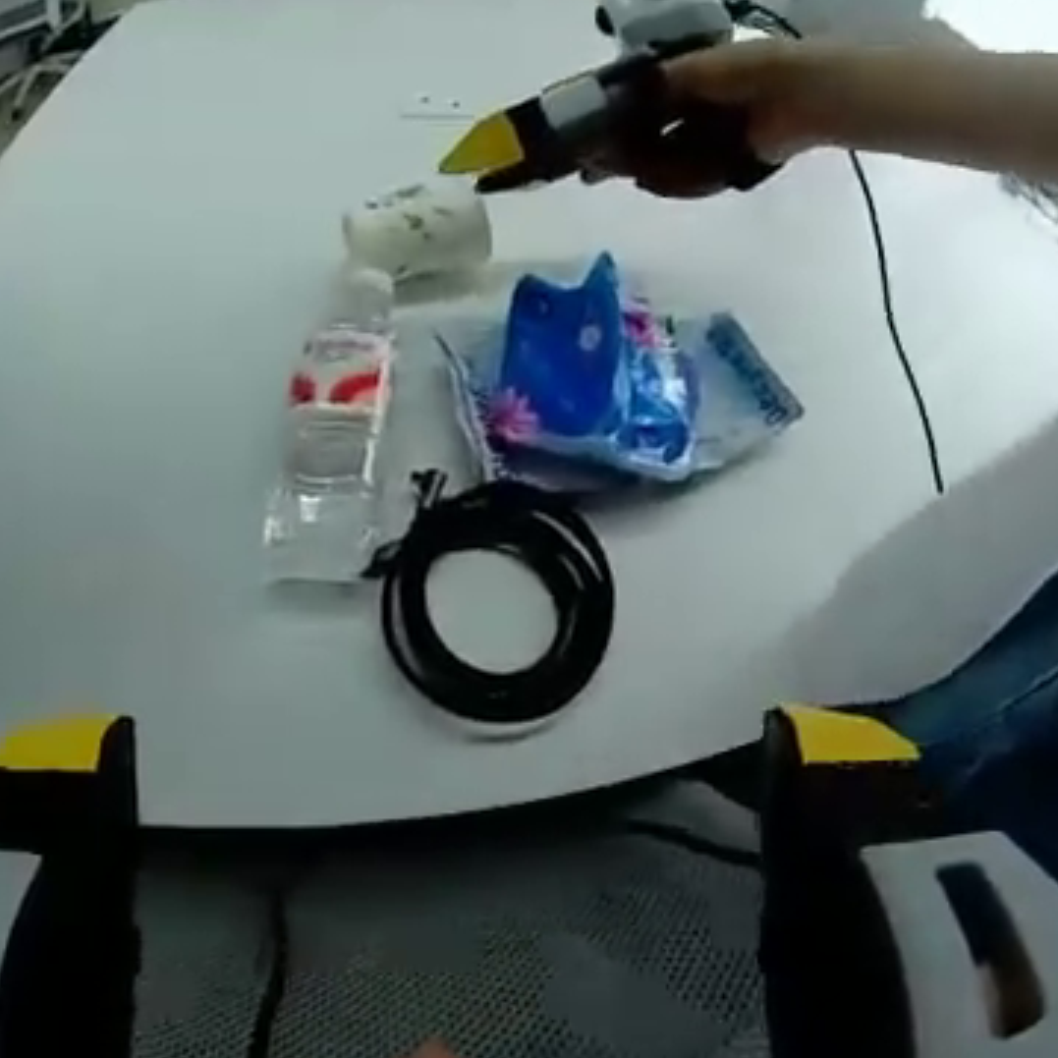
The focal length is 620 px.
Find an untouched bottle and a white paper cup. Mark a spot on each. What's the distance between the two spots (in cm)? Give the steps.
Untouched bottle: at (328, 499), depth ≈ 27.7 cm
White paper cup: at (425, 231), depth ≈ 36.6 cm
Offset across the image ≈ 16.1 cm
Depth offset = 36.6 - 27.7 = 8.9 cm
Straight-line distance = sqrt(offset across the image^2 + depth offset^2) = sqrt(16.1^2 + 8.9^2) = 18.4 cm
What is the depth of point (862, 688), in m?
0.272
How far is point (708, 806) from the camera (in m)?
0.224
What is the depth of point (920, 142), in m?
0.205
